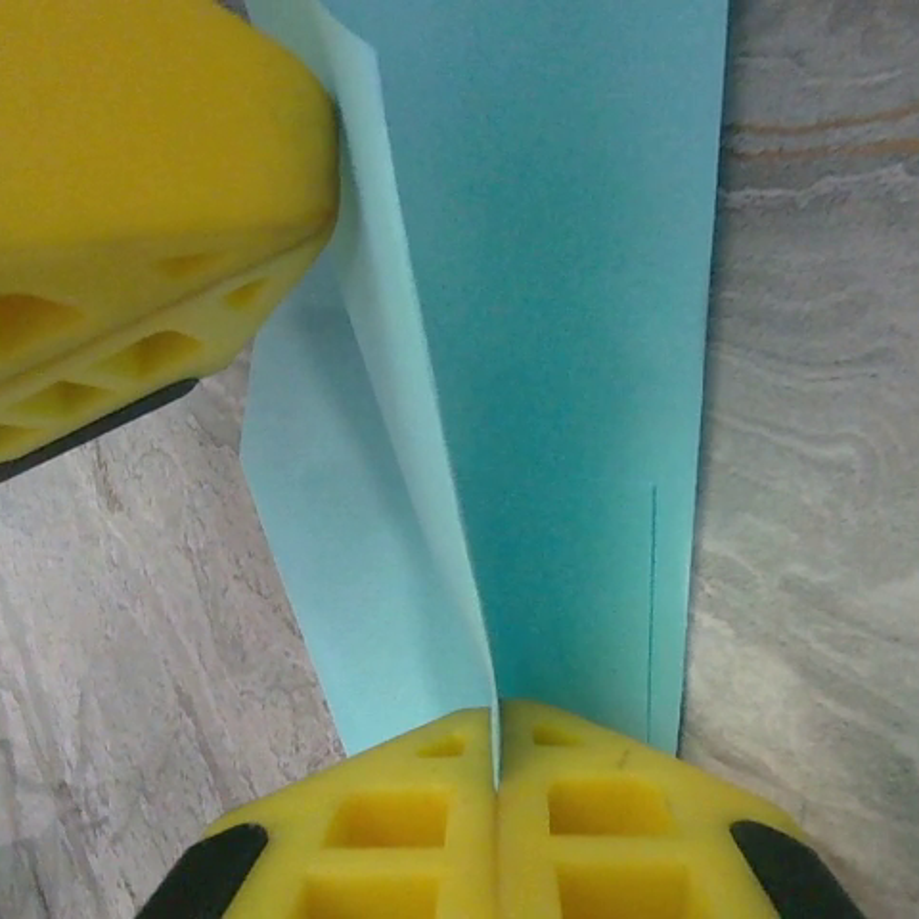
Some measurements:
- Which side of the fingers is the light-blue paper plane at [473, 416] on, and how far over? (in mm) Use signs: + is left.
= 3
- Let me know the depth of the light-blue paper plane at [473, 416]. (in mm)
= 97
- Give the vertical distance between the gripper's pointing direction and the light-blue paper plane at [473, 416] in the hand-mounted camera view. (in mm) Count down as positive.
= -36
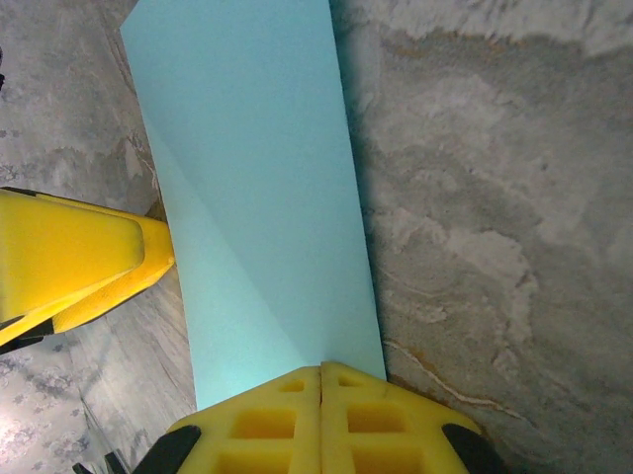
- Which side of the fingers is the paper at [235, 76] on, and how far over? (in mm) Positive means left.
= 21
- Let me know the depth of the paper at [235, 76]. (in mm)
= 94
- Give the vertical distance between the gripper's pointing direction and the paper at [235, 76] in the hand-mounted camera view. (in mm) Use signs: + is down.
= -67
